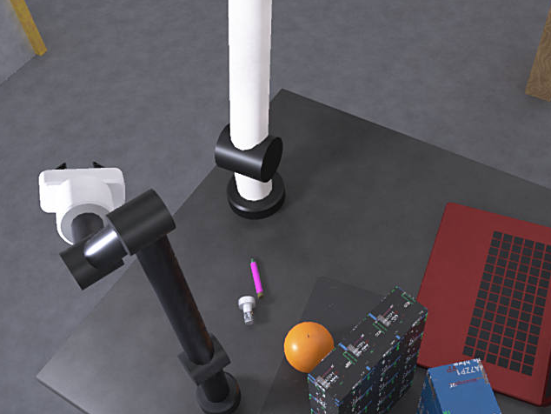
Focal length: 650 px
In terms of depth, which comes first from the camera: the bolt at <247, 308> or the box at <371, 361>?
the box

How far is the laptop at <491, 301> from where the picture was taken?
113.8 centimetres

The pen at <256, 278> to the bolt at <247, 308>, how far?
7.0 centimetres

